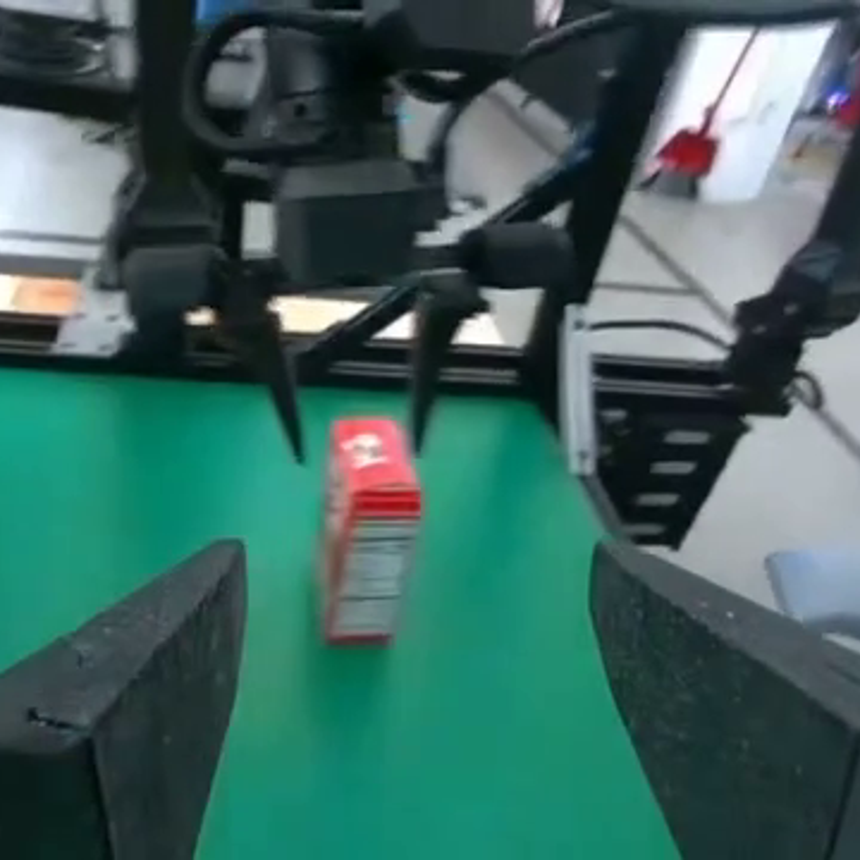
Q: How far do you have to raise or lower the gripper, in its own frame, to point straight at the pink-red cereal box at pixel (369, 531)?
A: down by 13.8 cm
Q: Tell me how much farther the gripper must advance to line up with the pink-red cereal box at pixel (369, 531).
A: 28.7 cm
